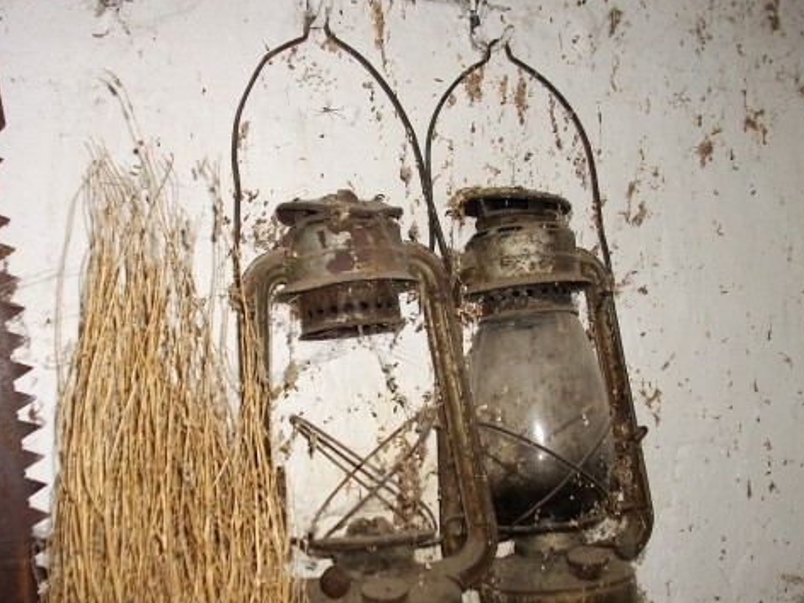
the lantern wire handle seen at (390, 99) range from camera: 66.7 centimetres
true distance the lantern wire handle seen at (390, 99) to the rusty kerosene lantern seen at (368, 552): 31.7 centimetres
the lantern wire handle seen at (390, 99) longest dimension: 19.4 centimetres
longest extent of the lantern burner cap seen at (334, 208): 7.3 centimetres
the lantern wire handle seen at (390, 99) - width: 13.2 centimetres
